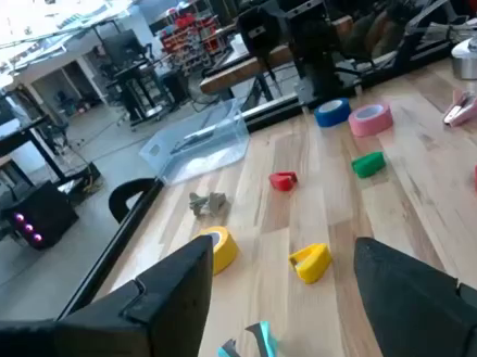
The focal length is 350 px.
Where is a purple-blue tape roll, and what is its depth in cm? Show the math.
Location: (331, 113)
Edges: (315, 118), (349, 107)
Size in the image = sqrt((349 - 315)^2 + (118 - 107)^2) = 36 px
True size: about 6.0 cm
Distance = focal length * true size / size in the image = 350 * 6.0 / 36 = 58.3 cm
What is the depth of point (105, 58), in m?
4.839
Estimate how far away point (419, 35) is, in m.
0.631
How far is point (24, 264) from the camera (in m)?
3.201
